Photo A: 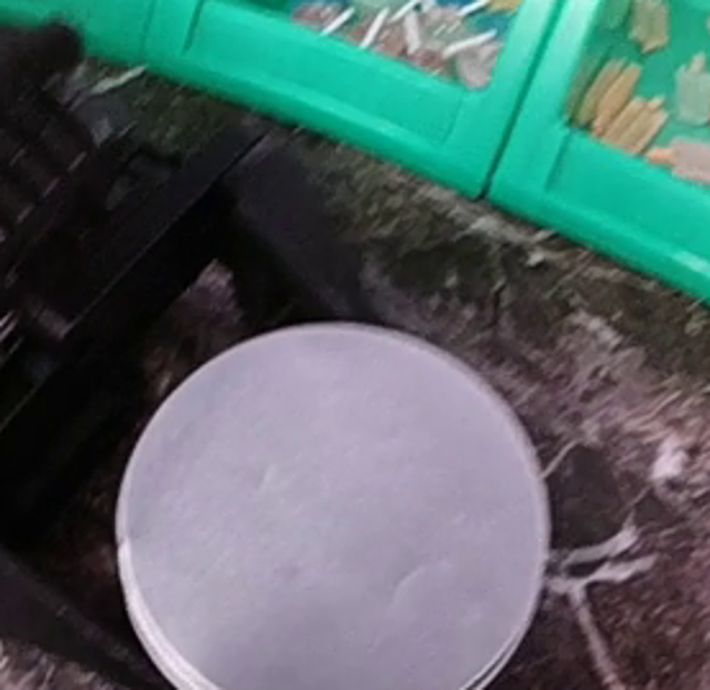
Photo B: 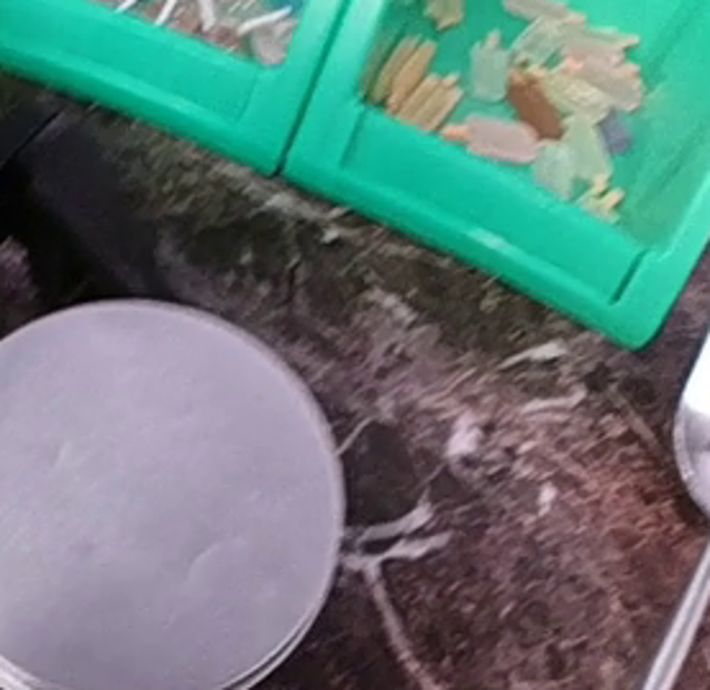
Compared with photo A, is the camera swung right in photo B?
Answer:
yes
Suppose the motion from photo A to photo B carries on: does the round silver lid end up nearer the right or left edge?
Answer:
left
